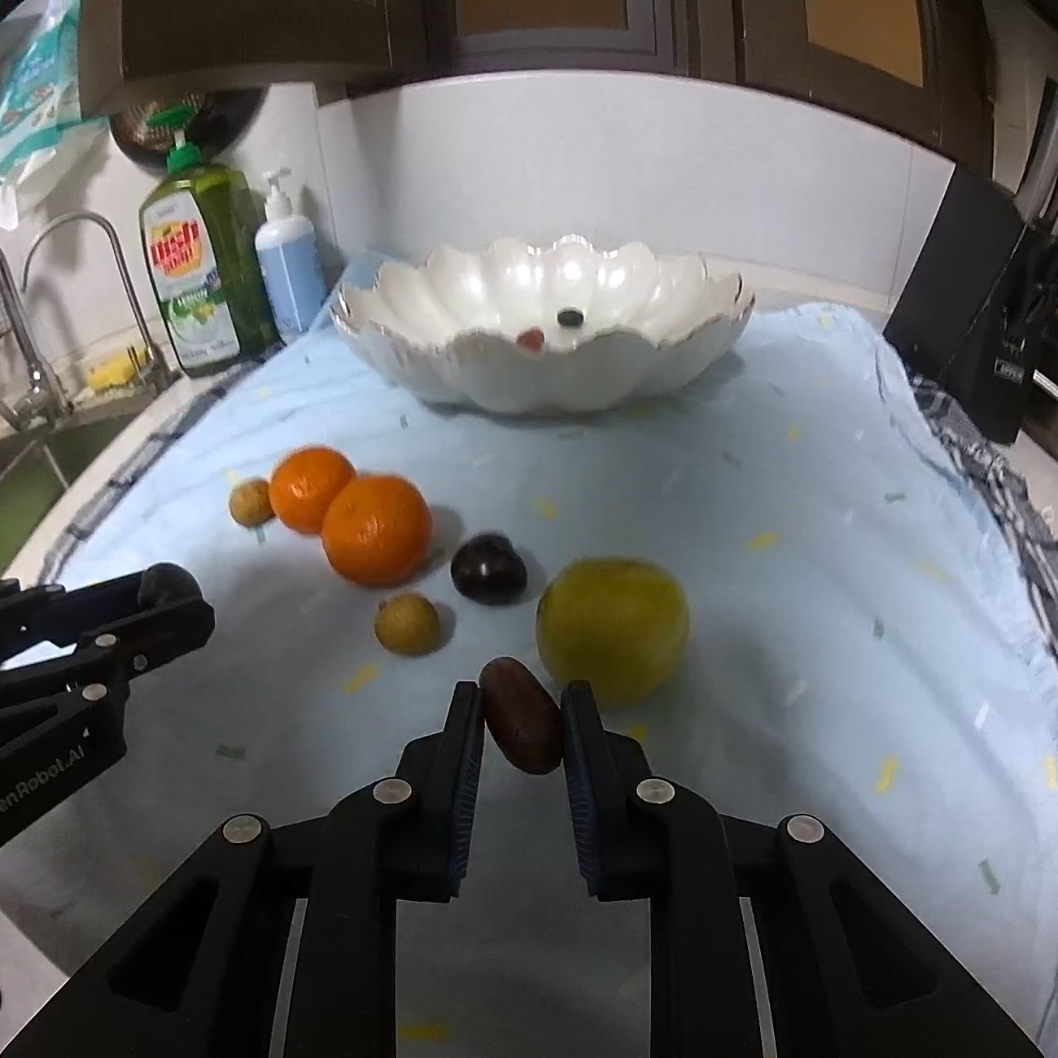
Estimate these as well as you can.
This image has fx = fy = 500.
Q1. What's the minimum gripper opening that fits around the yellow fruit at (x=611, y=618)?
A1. About 45 millimetres.

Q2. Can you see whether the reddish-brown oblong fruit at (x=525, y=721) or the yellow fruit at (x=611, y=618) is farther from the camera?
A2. The yellow fruit.

